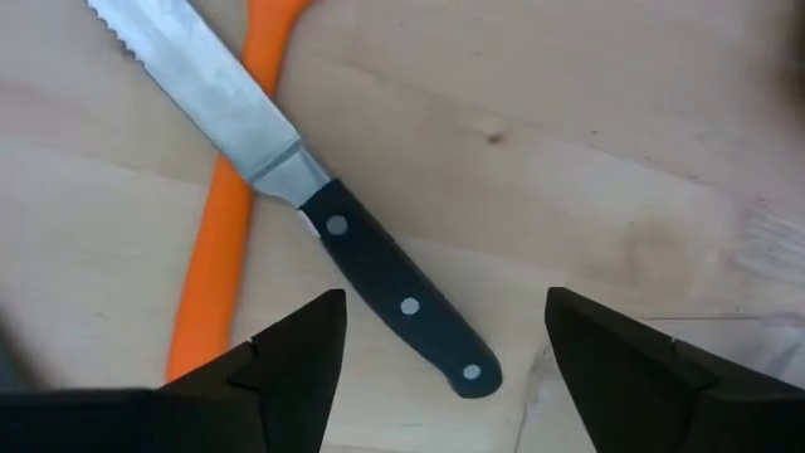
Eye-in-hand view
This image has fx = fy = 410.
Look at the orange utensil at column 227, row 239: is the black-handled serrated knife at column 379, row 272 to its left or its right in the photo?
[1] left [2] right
2
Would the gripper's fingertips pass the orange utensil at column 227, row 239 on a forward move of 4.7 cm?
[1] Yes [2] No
1
